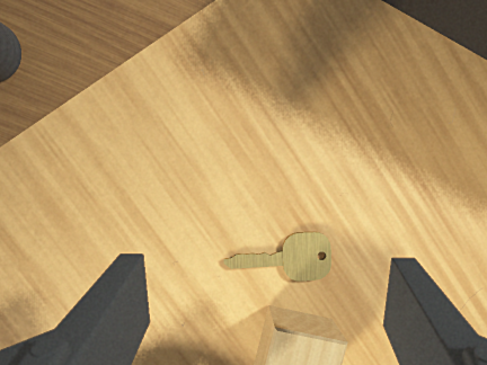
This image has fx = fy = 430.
In the tool frame, the block at (299, 359) is offset from the fingertips by 1.2 centimeters to the right, 4.5 centimeters down and 2.5 centimeters forward.
In the tool frame, the spot at (12, 64) is offset from the fingertips by 10.2 centimeters to the left, 6.3 centimeters up and 6.9 centimeters forward.
In the tool frame, the spot at (196, 355) is offset from the fingertips by 3.2 centimeters to the left, 6.1 centimeters down and 4.7 centimeters forward.
With respect to the fingers, the key is located on the right.
